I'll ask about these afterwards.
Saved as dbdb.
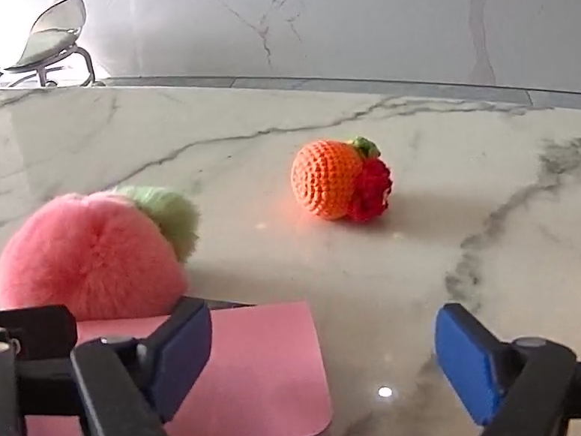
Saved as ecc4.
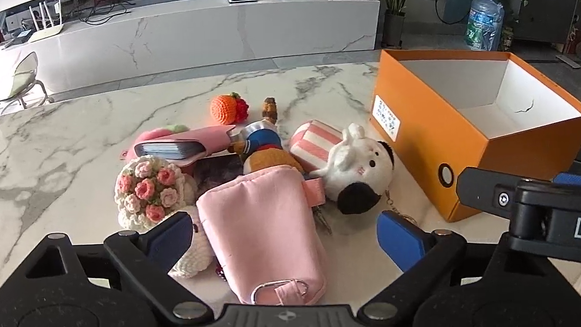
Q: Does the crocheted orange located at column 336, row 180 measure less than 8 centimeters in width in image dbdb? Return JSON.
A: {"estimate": true}
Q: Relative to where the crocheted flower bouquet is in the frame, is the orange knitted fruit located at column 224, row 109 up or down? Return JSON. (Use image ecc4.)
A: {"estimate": "up"}
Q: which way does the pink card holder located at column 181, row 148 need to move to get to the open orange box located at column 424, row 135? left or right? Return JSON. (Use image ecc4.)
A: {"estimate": "right"}
